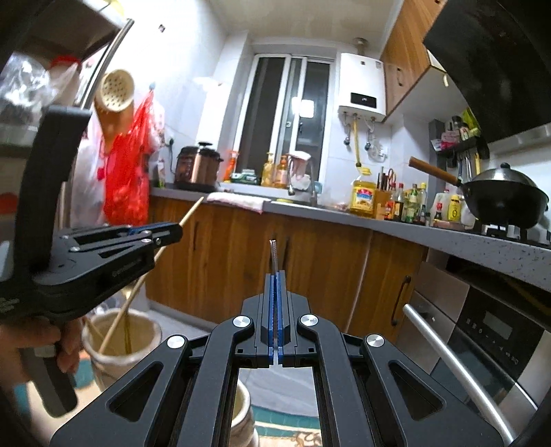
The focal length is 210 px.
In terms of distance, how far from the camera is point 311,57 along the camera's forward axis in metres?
1.51

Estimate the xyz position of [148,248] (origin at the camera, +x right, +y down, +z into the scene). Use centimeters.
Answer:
(-8.0, 1.3, 11.5)

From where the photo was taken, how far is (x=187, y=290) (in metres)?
1.07

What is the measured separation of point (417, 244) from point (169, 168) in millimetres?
1358

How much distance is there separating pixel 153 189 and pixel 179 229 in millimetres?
1034

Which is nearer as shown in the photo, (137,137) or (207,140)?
(137,137)

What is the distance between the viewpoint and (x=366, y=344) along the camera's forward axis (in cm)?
6.5

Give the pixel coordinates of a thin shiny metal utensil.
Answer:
(273, 254)

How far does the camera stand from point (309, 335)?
0.08m

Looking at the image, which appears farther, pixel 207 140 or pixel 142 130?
pixel 207 140

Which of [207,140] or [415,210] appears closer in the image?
[415,210]

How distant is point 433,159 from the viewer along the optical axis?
1.04 m

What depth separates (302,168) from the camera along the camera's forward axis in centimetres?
129.1

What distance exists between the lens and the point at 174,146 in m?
1.21

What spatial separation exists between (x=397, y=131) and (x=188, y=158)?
1385 mm

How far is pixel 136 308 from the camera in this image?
1.03 metres

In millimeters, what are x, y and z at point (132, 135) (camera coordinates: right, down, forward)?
(-676, -431, 761)

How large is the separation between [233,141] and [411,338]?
177.4cm
